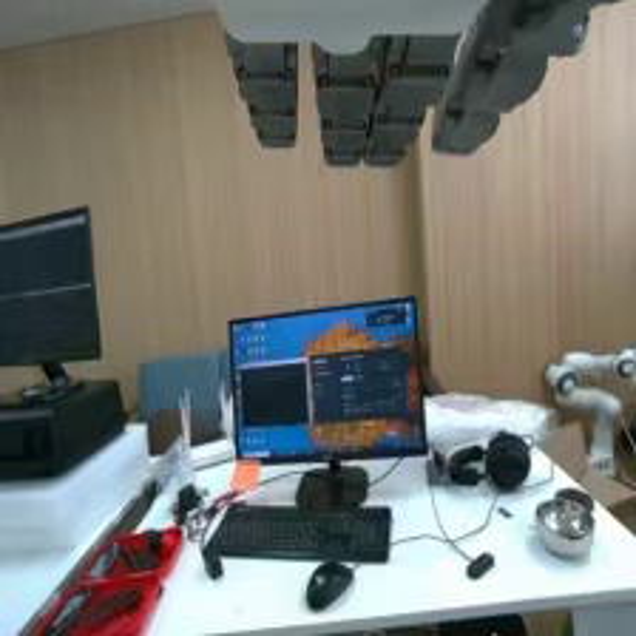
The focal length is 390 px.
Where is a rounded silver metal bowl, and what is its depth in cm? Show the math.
Location: (566, 529)
Endpoints: (538, 529), (591, 529)
Span in pixels = 591 - 538 = 53 px
Actual span ≈ 10.3 cm
Distance from the camera = focal length * actual span / span in pixels = 390 * 10.3 / 53 = 75.8 cm
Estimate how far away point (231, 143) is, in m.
2.765
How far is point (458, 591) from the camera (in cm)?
75.6
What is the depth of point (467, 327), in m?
2.606
